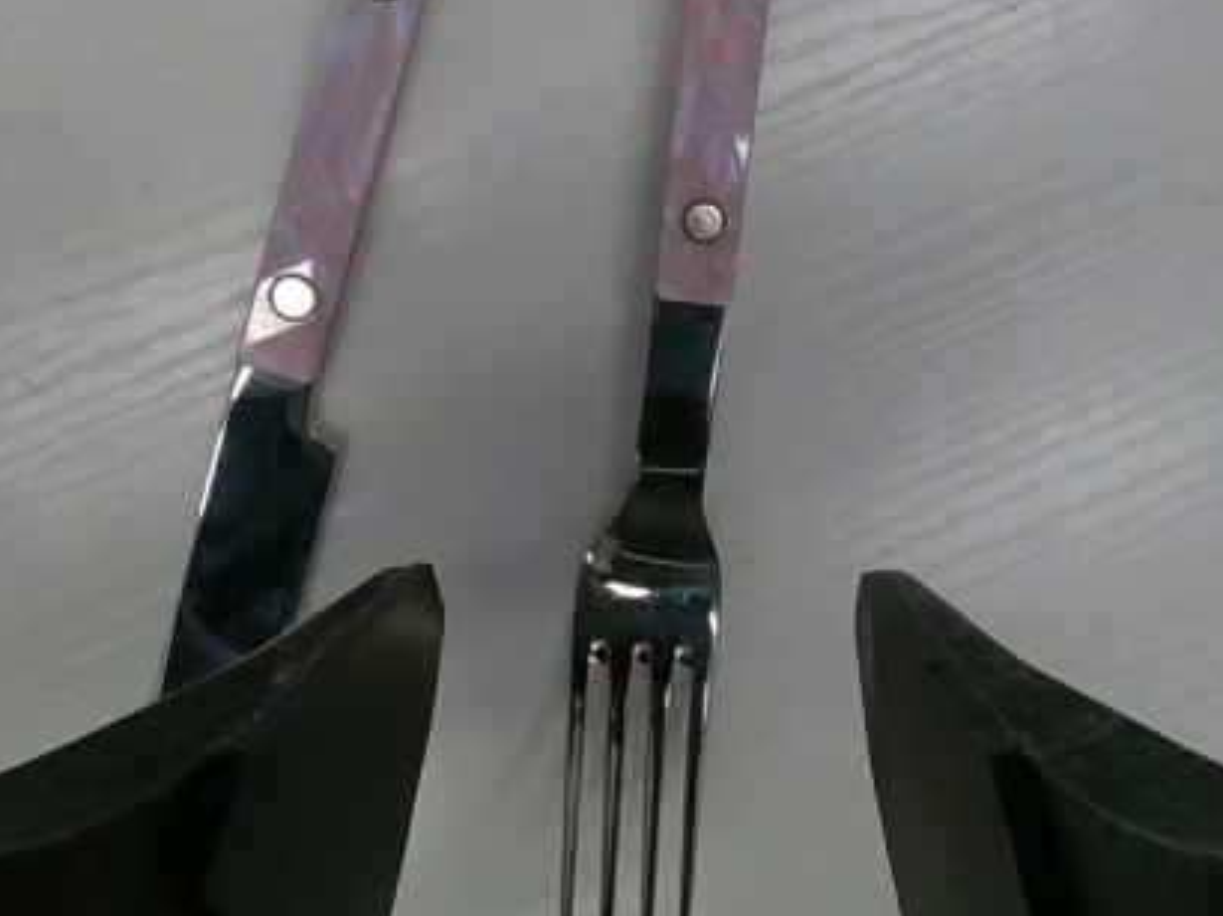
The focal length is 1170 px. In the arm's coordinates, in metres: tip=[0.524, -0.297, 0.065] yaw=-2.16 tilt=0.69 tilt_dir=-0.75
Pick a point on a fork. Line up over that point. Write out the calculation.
Fork: pixel (678, 386)
Going straight down, the gripper lands at: (623, 515)
Error right in the image ~ 0.009 m
Error up in the image ~ 0.021 m
Image right, in the arm's axes = (cos(yaw), sin(yaw)) = (cos(-2.16), sin(-2.16)) = (-0.556, -0.831)
Image up, in the arm's axes = (-sin(yaw), cos(yaw)) = (0.831, -0.556)
Move = error right * image right + error up * image up = 0.009 * (-0.556, -0.831) + 0.021 * (0.831, -0.556) = (0.012, -0.019) m
Goal = tip + move = (0.524, -0.297) + (0.012, -0.019) = (0.536, -0.316) m
Length of the move = sqrt(0.012**2 + (-0.019)**2) = 0.022 m
Lined up before the move (within 0.02 m)? 0.022 >= 0.02, so no
